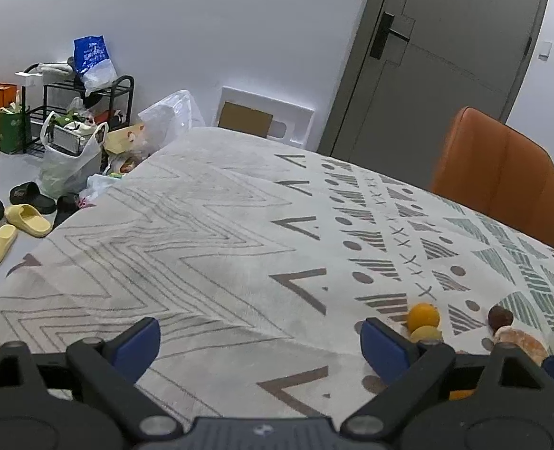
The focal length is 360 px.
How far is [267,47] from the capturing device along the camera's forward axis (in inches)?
59.79

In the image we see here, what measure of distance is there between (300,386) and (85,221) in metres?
0.20

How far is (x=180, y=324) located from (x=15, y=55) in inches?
91.24

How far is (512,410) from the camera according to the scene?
54 mm

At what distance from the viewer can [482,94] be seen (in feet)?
4.87

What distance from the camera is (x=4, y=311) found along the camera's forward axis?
6.10 inches

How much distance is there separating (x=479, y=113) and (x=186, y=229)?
0.77m

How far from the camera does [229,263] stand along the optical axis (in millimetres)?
251

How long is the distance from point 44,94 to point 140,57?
0.66 meters

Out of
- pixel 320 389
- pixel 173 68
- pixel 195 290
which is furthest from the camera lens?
pixel 173 68

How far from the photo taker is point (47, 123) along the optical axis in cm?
135.6

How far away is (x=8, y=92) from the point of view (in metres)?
1.51

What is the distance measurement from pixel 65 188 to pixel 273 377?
5.245 feet

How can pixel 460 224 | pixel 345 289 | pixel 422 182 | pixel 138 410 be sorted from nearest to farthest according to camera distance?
1. pixel 138 410
2. pixel 345 289
3. pixel 460 224
4. pixel 422 182

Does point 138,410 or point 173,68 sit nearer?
point 138,410

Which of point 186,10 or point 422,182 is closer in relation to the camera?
point 186,10

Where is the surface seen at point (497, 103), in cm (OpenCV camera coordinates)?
(114.2, -63.4, 149.4)

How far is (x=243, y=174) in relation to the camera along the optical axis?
38.7cm

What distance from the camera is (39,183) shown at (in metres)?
1.44

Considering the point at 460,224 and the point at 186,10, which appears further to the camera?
the point at 186,10

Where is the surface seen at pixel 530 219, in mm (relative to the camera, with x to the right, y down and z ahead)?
(680, -22, 772)

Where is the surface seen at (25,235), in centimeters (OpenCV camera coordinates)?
(-102.7, 3.3, 118.4)

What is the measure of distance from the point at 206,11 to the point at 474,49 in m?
1.31
